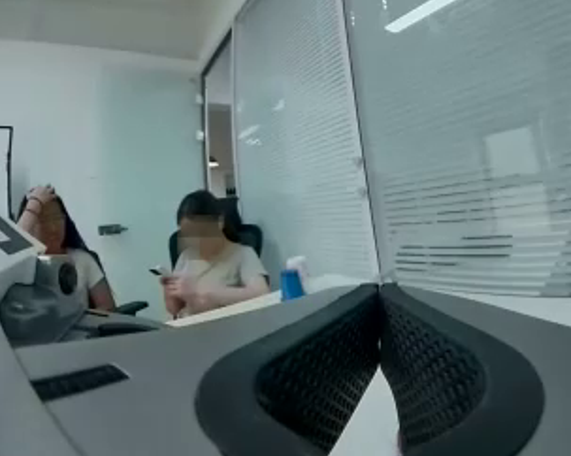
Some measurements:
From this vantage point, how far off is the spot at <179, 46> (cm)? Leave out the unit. 243.3
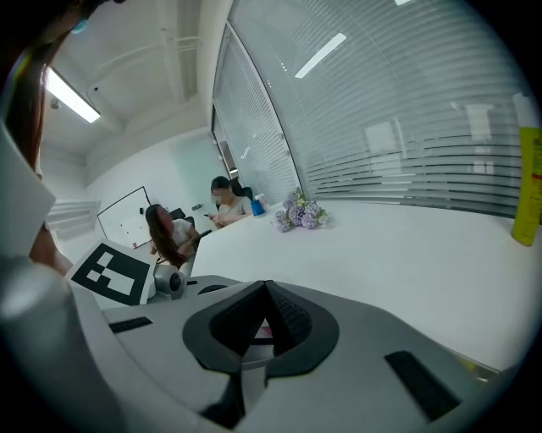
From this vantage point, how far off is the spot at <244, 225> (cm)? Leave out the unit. 65.5
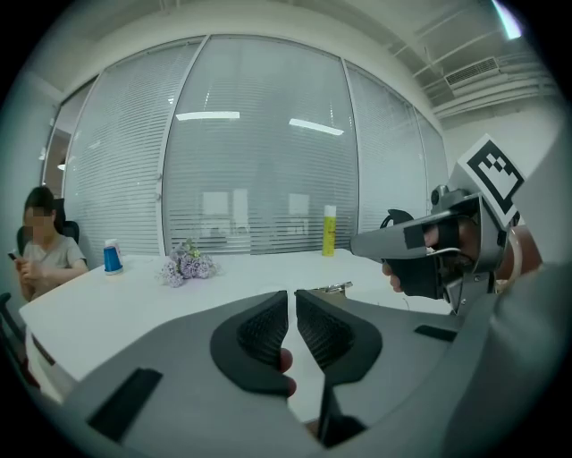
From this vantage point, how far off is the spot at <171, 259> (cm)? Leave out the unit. 33.5
